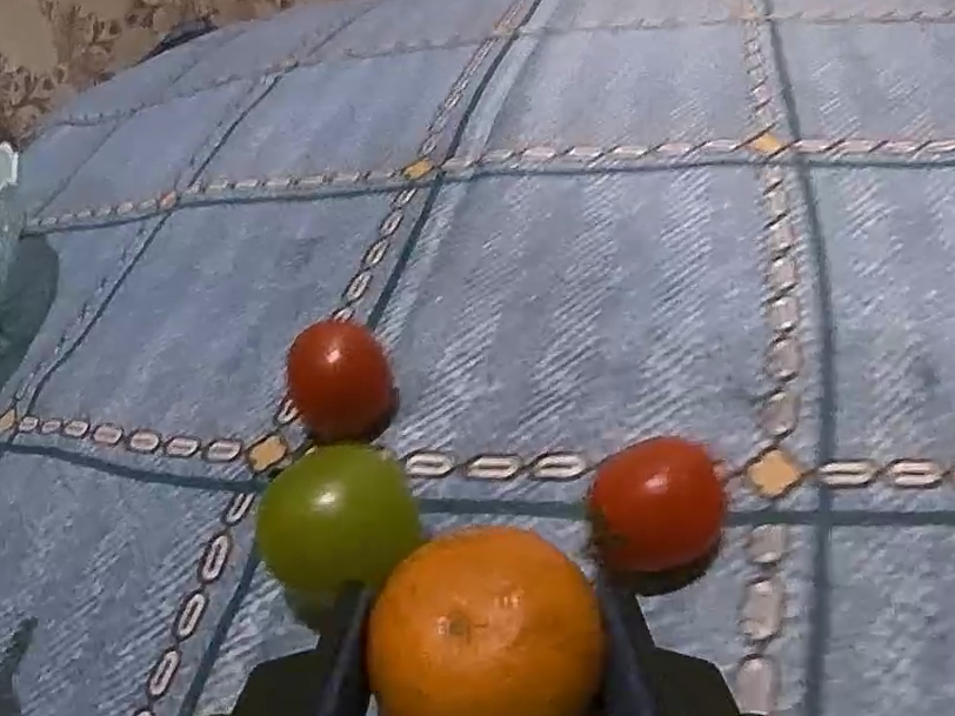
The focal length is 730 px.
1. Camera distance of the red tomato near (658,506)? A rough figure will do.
The depth is 128 mm.
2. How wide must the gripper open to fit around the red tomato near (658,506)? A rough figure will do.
Probably around 25 mm.
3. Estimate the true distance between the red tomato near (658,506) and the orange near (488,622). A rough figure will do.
Around 43 mm.
